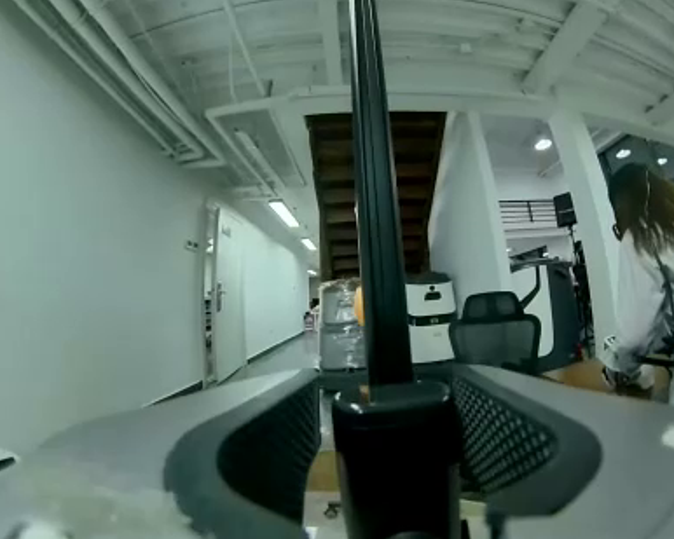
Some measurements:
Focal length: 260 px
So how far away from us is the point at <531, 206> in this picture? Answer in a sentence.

The range from the camera to the point at <531, 206> is 323.8 cm.

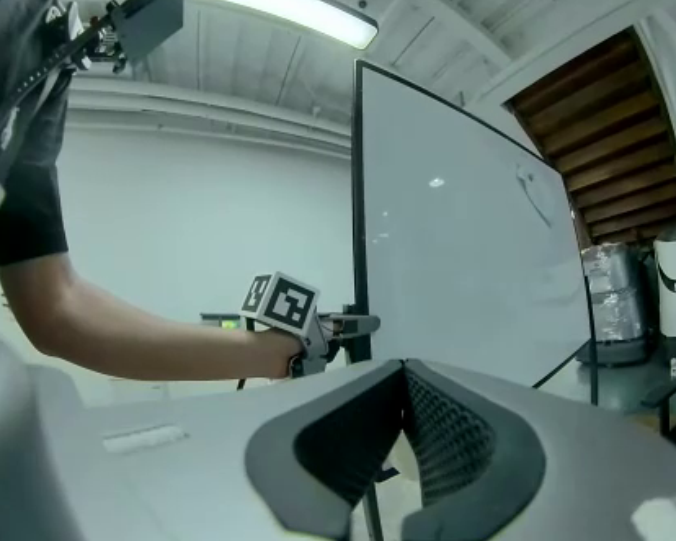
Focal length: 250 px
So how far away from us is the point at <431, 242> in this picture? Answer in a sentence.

The range from the camera to the point at <431, 242> is 47.3 cm.

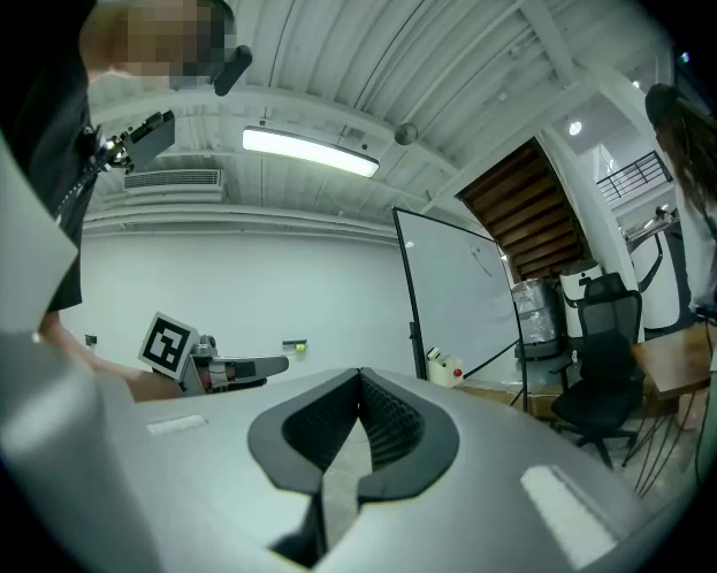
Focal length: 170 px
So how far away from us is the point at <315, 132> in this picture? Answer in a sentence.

The range from the camera to the point at <315, 132> is 125.5 cm.

